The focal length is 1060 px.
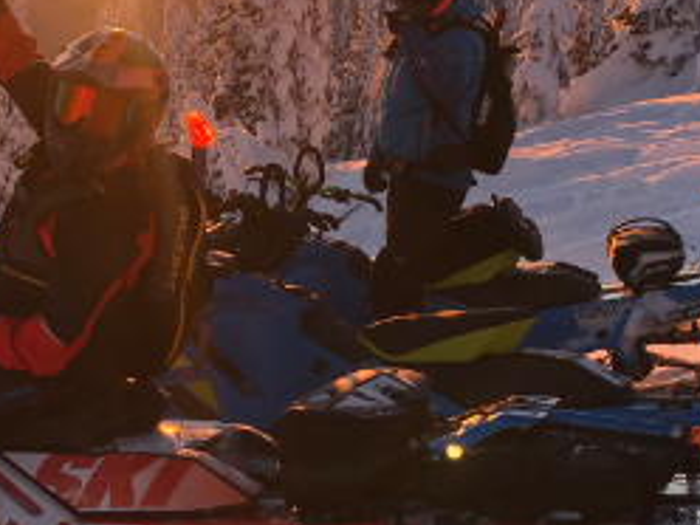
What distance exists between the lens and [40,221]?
2967 mm

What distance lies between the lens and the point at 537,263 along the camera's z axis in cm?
555

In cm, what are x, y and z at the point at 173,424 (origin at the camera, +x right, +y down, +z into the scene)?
(-60, 55, 357)

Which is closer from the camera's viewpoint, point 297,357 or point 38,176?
point 38,176

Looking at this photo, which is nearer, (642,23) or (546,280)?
(546,280)

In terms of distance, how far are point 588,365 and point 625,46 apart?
1840 cm

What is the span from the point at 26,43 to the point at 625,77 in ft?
61.6

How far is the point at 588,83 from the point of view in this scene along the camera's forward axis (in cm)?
2168

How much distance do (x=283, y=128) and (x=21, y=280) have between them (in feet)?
76.0

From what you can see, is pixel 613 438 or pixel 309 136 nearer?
pixel 613 438

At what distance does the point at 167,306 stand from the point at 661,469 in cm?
145

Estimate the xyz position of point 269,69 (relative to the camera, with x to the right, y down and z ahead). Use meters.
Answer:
(-1.98, -4.71, 25.54)

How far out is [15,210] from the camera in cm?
312

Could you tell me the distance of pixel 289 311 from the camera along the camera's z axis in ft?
15.9

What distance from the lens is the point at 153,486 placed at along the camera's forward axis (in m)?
3.24

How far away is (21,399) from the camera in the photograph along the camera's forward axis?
321 centimetres

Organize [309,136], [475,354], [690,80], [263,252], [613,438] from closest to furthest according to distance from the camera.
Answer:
1. [613,438]
2. [475,354]
3. [263,252]
4. [690,80]
5. [309,136]

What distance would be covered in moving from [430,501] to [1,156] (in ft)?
170

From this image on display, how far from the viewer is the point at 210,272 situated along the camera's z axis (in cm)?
445

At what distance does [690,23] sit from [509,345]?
17.6 m

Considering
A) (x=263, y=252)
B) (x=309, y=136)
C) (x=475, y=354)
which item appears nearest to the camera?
(x=475, y=354)

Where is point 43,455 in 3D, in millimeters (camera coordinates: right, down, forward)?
(-975, 614, 3324)

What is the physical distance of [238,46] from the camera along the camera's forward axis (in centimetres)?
2563
